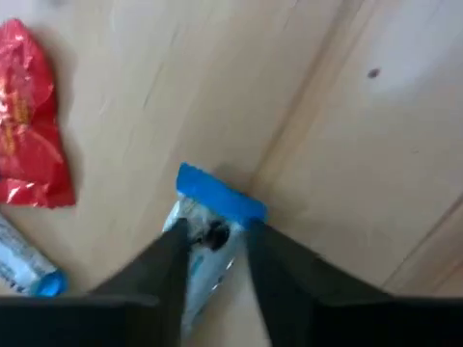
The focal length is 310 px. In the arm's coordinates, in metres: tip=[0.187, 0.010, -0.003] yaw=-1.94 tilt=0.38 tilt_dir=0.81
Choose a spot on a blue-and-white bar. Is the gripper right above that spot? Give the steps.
Blue-and-white bar: at (210, 240)
Spot straight below the gripper: (218, 230)
Error right in the image ≈ -0.003 m
Error up in the image ≈ -0.004 m
Image right, in the arm's axes = (cos(yaw), sin(yaw)) = (cos(-1.94), sin(-1.94)) = (-0.361, -0.933)
Image up, in the arm's axes = (-sin(yaw), cos(yaw)) = (0.933, -0.361)
Move = error right × image right + error up × image up = -0.003 × (-0.361, -0.933) + (-0.004) × (0.933, -0.361) = (-0.003, 0.004) m
Goal = tip + move = (0.187, 0.010) + (-0.003, 0.004) = (0.184, 0.014) m
Length of the move = √((-0.003)² + 0.004²) = 0.005 m
Lined up (within 0.02 m)? 0.005 < 0.02, so yes
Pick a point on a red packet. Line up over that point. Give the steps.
Red packet: at (5, 115)
Spot straight below the gripper: (218, 230)
Error right in the image ≈ -0.095 m
Error up in the image ≈ 0.040 m
Image right, in the arm's axes = (cos(yaw), sin(yaw)) = (cos(-1.94), sin(-1.94)) = (-0.361, -0.933)
Image up, in the arm's axes = (-sin(yaw), cos(yaw)) = (0.933, -0.361)
Move = error right × image right + error up × image up = -0.095 × (-0.361, -0.933) + 0.040 × (0.933, -0.361) = (0.072, 0.074) m
Goal = tip + move = (0.187, 0.010) + (0.072, 0.074) = (0.259, 0.084) m
Length of the move = √(0.072² + 0.074²) = 0.103 m
Lined up before moving (within 0.02 m)? 0.103 ≥ 0.02, so no
